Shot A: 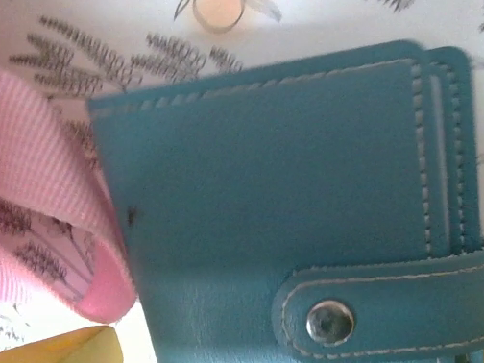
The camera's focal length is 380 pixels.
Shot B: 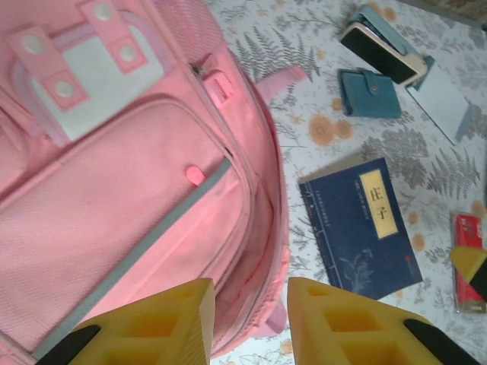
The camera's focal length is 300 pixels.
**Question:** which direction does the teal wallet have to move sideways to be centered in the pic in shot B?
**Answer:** left

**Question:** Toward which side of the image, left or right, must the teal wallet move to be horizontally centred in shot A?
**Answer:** left

